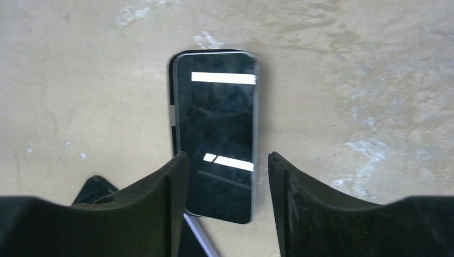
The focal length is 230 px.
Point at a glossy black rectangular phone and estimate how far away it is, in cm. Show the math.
Position in the image: (217, 123)
Edges: (212, 49), (216, 218)
Size in the image = sqrt((216 - 212)**2 + (218 - 49)**2) = 169 px
True size ~ 14.9 cm
Distance = focal length * true size / size in the image = 230 * 14.9 / 169 = 20.3 cm
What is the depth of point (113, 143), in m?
0.236
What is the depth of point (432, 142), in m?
0.178
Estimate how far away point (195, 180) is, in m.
0.213
